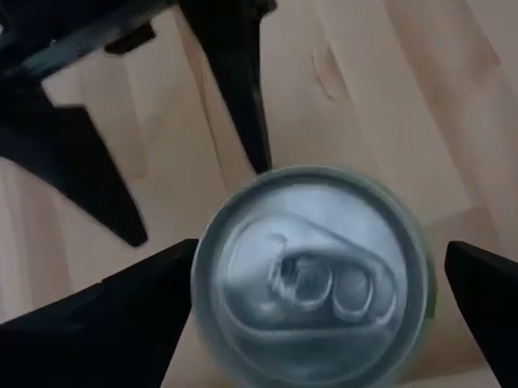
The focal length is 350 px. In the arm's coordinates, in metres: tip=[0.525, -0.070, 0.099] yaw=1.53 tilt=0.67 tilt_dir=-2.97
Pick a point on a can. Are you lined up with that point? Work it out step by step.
Can: pixel (313, 285)
Where the gripper would land if it went straight down: (328, 258)
Error right in the image ≈ -0.002 m
Error up in the image ≈ -0.009 m
Image right, in the arm's axes = (cos(yaw), sin(yaw)) = (cos(1.53), sin(1.53)) = (0.041, 0.999)
Image up, in the arm's axes = (-sin(yaw), cos(yaw)) = (-0.999, 0.041)
Move = error right * image right + error up * image up = -0.002 * (0.041, 0.999) + (-0.009) * (-0.999, 0.041) = (0.009, -0.002) m
Target = tip + move = (0.525, -0.070) + (0.009, -0.002) = (0.534, -0.072) m
Distance to move = sqrt(0.009^2 + (-0.002)^2) = 0.009 m
Lined up (within 0.02 m)? 0.009 < 0.02, so yes
